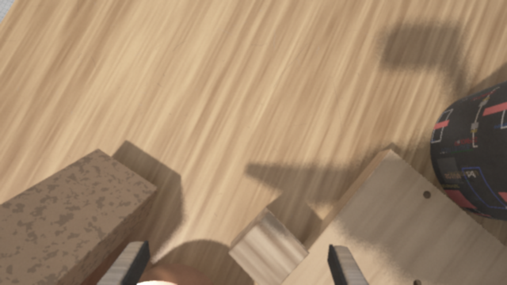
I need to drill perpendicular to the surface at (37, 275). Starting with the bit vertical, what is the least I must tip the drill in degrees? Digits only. 50
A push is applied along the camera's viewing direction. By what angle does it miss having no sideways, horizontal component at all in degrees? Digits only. 8
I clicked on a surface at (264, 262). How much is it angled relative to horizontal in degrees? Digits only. 0
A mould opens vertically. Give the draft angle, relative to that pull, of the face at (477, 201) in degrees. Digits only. 0
